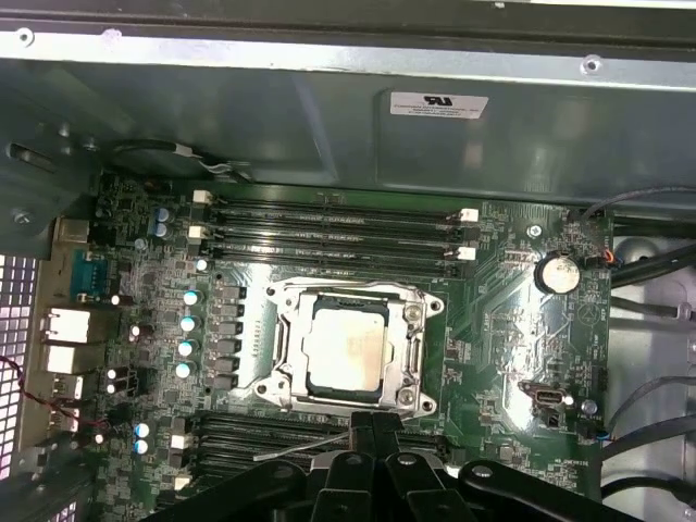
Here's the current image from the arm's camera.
> Estimate the camera's range to the spot at pixel (470, 362).
~24 cm.
> Of the spot at pixel (486, 318) and the spot at pixel (91, 65), which one is farther from the camera?
The spot at pixel (486, 318).
> Estimate how far from the lens the spot at pixel (488, 350) is.
~24 cm.
> Depth to the spot at pixel (195, 64), please.
~11 cm.
> Do you think the spot at pixel (30, 138) or the spot at pixel (283, 333) is closer to the camera?
The spot at pixel (30, 138).
> Distance of the spot at pixel (91, 65) relative to the spot at pixel (470, 362)?
~22 cm.
> Measure how far the spot at pixel (486, 318) and the spot at pixel (195, 64) are from each other.
~20 cm.
> Please estimate how far the spot at pixel (30, 138) lies from the spot at pixel (283, 333).
~15 cm.
